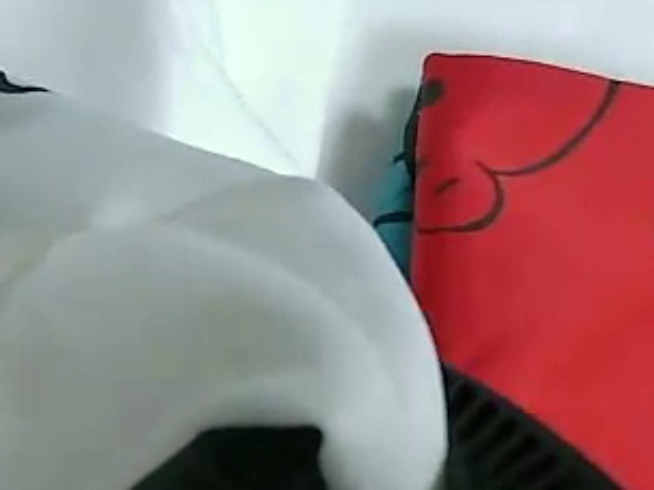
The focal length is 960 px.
Depth to pixel (648,456), please. Answer in cm.
22.5
Give the depth of pixel (510,371) relative to the camera. Answer in cm.
21.7
What distance separates pixel (631,50) from the camera (cm)?
31.1
distance from camera to pixel (378,416) (cm)?
11.9
Which is farther out, pixel (290,67) or pixel (363,469)?
pixel (290,67)
